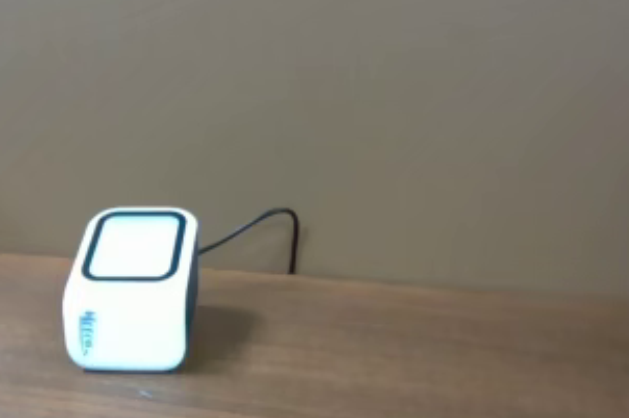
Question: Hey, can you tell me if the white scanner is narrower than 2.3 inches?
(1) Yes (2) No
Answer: 2

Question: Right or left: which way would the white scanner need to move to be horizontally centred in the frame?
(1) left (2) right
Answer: 2

